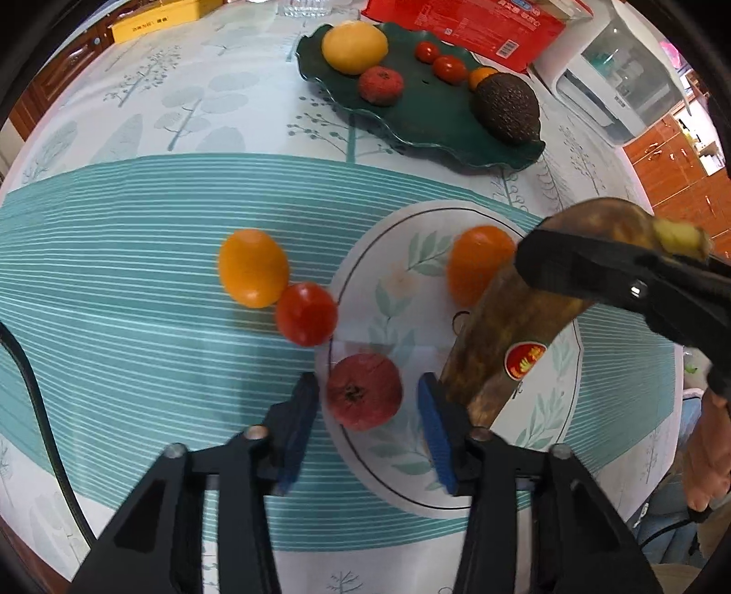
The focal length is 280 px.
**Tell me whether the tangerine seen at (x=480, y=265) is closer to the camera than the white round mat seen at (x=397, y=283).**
yes

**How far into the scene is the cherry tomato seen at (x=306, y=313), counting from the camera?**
11.2 cm

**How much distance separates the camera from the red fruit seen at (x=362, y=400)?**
11.6 cm

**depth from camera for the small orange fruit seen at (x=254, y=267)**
11.0 cm

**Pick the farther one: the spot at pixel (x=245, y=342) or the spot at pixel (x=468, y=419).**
the spot at pixel (x=245, y=342)

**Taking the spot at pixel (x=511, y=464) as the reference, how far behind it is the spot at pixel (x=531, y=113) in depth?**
10.1 cm

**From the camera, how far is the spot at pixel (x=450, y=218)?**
17.1 cm

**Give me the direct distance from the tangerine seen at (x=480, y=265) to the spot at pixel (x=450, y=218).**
5.9 cm

